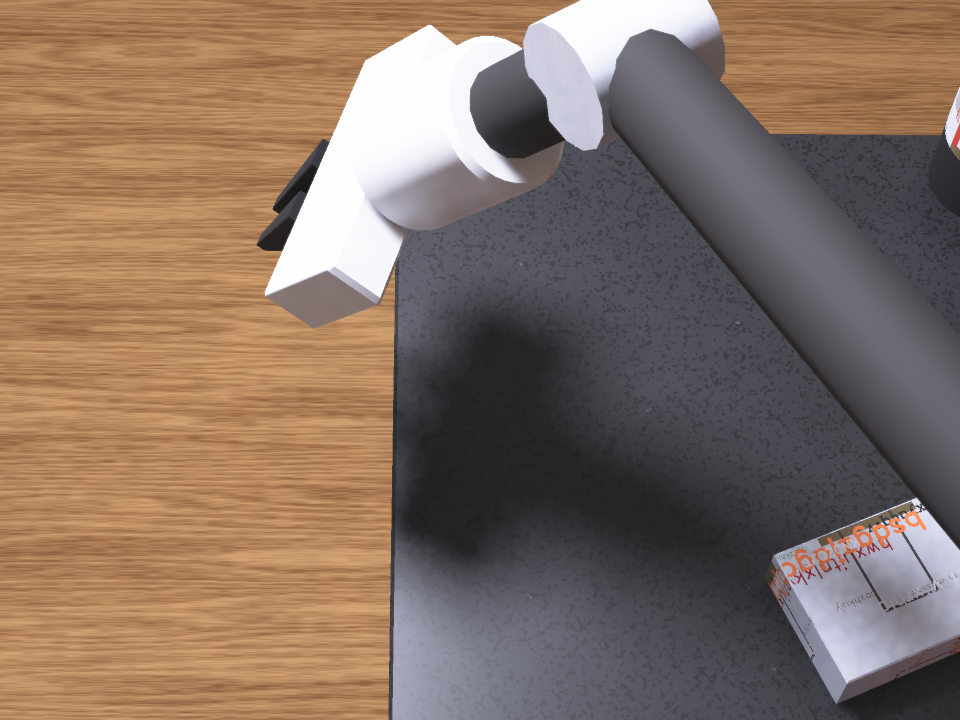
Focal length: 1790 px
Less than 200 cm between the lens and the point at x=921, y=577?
yes
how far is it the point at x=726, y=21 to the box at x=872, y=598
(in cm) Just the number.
158.5
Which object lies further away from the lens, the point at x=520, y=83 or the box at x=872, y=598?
box at x=872, y=598
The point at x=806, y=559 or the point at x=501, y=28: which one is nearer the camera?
point at x=806, y=559
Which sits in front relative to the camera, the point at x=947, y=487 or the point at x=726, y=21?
point at x=947, y=487
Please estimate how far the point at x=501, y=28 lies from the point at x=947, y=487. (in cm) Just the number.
188.6
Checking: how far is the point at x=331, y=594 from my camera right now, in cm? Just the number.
188.7
